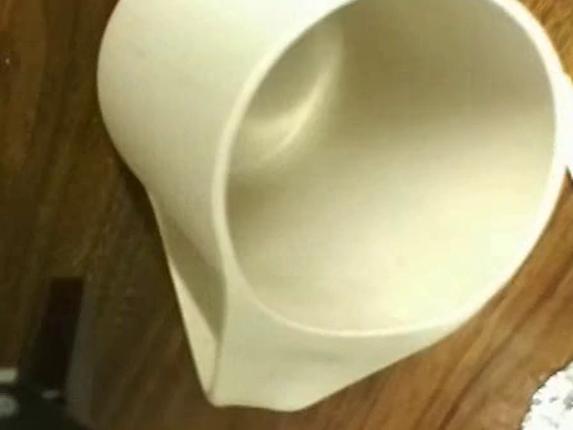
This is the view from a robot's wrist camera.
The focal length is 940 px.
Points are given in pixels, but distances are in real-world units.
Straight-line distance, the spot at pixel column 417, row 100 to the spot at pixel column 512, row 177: 36 mm.
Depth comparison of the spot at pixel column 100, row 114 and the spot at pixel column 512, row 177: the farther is the spot at pixel column 100, row 114.
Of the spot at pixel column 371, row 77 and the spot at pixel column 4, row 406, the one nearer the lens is the spot at pixel column 4, row 406.
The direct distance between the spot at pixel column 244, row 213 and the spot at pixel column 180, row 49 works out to 71 mm.
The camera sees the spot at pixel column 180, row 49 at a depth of 210 mm.
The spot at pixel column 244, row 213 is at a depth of 269 mm.
